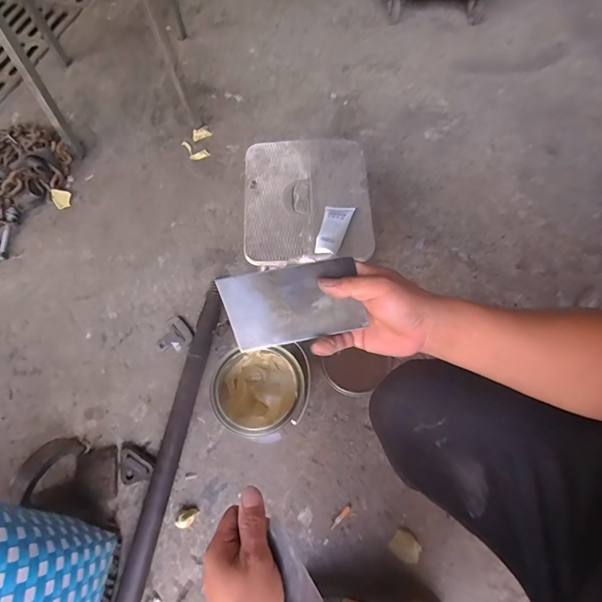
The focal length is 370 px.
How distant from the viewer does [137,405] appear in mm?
768

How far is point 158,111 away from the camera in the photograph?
1.127 meters

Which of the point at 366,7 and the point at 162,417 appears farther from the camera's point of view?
the point at 366,7

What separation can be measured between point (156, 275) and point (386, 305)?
0.699 m

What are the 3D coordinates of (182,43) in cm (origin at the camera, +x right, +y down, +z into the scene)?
(-39.2, -85.4, 123.3)

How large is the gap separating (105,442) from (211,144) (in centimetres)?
80.0

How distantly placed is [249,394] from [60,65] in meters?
1.294

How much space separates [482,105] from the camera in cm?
121.3

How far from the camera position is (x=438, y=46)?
51.95 inches

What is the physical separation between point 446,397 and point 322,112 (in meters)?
0.952

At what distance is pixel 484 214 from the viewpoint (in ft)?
3.115

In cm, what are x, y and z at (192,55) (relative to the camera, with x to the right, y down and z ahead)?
(-35.0, -79.0, 119.7)

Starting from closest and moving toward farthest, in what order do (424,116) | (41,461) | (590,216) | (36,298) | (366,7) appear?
(41,461) → (36,298) → (590,216) → (424,116) → (366,7)

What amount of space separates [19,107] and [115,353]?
914 millimetres

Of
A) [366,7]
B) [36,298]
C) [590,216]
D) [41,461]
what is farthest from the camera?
[366,7]

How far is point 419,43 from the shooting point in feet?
4.270

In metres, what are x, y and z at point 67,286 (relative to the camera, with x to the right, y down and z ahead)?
(-0.554, -0.035, 0.881)

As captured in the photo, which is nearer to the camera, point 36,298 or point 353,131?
point 36,298

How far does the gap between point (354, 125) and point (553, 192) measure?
58.4 centimetres

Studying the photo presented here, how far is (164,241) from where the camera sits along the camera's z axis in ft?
3.031

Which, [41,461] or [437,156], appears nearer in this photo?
[41,461]

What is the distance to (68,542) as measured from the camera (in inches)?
21.57

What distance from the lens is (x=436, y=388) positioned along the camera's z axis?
43.1 centimetres
